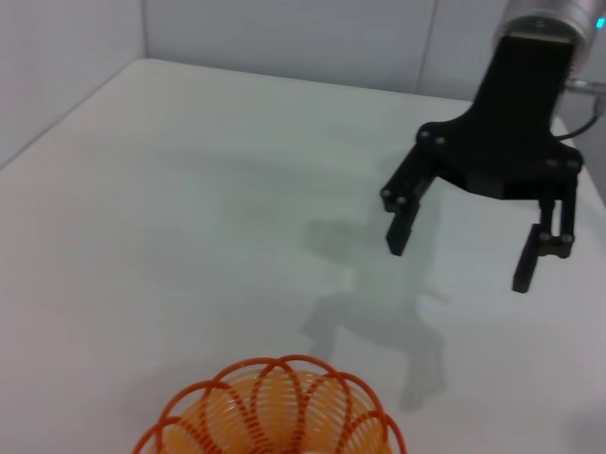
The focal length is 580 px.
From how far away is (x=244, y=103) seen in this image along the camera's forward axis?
27.88 inches

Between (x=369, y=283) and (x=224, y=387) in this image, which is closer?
(x=224, y=387)

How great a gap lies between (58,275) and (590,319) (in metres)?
0.405

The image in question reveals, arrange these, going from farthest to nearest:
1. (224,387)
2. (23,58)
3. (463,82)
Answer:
1. (463,82)
2. (23,58)
3. (224,387)

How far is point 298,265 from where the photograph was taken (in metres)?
0.466

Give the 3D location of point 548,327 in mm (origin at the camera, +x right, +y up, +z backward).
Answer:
(188, -73, -434)

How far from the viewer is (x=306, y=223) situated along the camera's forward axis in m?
0.513

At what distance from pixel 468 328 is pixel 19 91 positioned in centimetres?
44.6

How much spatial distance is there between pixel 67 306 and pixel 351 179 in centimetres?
29.7

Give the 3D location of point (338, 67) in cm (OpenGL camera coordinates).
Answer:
(5.7, 22.3, -79.4)

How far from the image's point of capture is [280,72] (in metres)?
0.816

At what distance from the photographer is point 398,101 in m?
0.754

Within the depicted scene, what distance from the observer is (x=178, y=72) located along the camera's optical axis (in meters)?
0.773

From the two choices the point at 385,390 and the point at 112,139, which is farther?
the point at 112,139

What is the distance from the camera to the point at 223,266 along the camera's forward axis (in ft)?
1.498

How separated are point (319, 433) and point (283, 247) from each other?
0.637 feet

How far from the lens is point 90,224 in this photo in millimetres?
485

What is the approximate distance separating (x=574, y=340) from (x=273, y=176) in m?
0.301

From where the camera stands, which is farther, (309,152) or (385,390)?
(309,152)

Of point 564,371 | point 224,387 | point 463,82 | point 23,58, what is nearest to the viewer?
point 224,387

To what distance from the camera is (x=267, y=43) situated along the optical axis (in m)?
0.799

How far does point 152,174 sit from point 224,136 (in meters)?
0.109

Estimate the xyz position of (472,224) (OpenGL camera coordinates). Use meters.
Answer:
(0.164, 0.005, -0.538)
